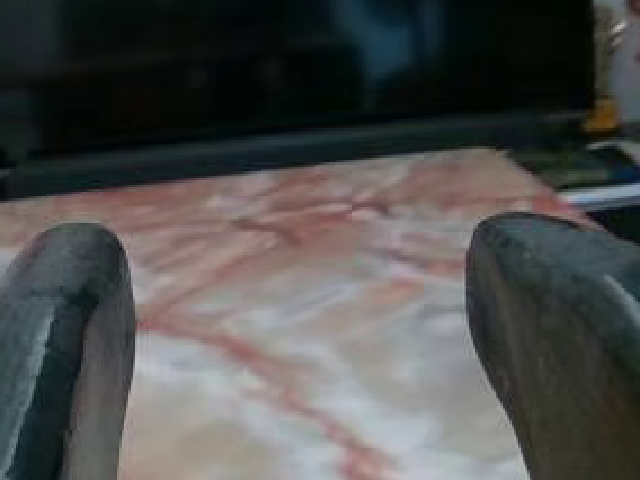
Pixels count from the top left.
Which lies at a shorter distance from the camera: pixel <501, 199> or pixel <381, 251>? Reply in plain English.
Of pixel <501, 199> and pixel <381, 251>, the lower depth value goes to pixel <381, 251>.
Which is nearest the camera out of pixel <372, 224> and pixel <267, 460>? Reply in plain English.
Out of pixel <372, 224> and pixel <267, 460>, closest to the camera is pixel <267, 460>.
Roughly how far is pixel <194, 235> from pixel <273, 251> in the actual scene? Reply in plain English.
The direct distance between pixel <194, 235> and pixel <273, 251> works out to 8.0 cm.
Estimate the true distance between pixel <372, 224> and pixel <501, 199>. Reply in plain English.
Measured in 3D, the distance from pixel <372, 224> to pixel <501, 199> is 10.2 cm.
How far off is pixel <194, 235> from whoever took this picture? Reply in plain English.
Looking through the camera, pixel <194, 235> is about 67.0 cm away.
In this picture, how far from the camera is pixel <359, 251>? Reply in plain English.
Measured from the camera, pixel <359, 251> is 60.4 cm away.
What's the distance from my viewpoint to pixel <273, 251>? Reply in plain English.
Pixel <273, 251> appears at a camera distance of 61.9 cm.
